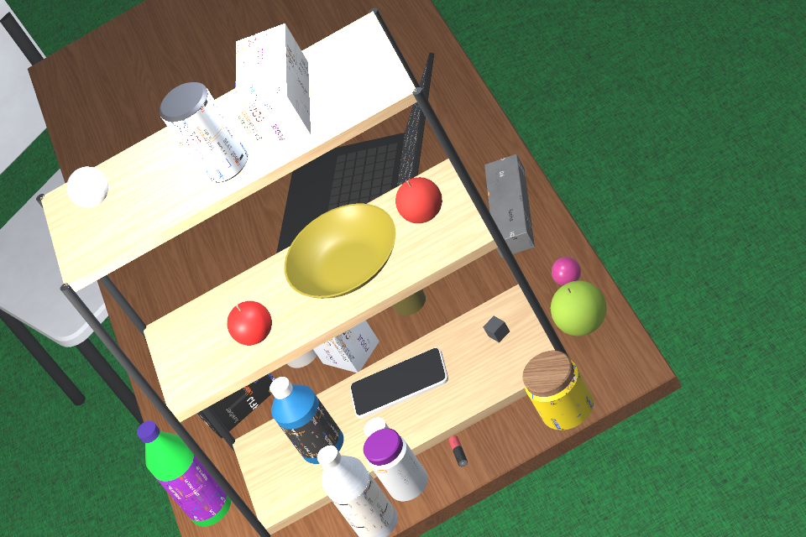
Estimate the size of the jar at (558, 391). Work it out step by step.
Actual size ~ 11.3 cm
Endpoints: (538, 355), (577, 425)
Size in the image = sqrt((577 - 538)**2 + (425 - 355)**2) = 80 px
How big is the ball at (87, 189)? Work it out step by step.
Actual size ~ 5.2 cm
Endpoints: (87, 167), (87, 207)
Size in the image = 207 - 167 = 40 px
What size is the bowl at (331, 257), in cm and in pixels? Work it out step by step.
Actual size ~ 16.6 cm
Endpoints: (290, 285), (390, 218)
Size in the image = sqrt((390 - 290)**2 + (285 - 218)**2) = 120 px
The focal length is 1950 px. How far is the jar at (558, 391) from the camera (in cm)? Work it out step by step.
Depth = focal length * actual size / size in the image = 1950 * 11.3 / 80 = 275.4 cm
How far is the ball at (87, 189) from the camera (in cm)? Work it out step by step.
Depth = focal length * actual size / size in the image = 1950 * 5.2 / 40 = 253.5 cm
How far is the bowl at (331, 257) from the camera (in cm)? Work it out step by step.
Depth = focal length * actual size / size in the image = 1950 * 16.6 / 120 = 269.8 cm
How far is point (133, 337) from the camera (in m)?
3.243
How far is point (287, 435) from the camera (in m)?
2.843
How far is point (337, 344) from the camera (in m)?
2.936
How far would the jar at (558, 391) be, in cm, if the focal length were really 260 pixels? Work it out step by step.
Depth = focal length * actual size / size in the image = 260 * 11.3 / 80 = 36.7 cm
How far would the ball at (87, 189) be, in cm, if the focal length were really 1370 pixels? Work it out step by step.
Depth = focal length * actual size / size in the image = 1370 * 5.2 / 40 = 178.1 cm
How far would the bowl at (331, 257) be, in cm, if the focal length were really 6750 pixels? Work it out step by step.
Depth = focal length * actual size / size in the image = 6750 * 16.6 / 120 = 933.8 cm
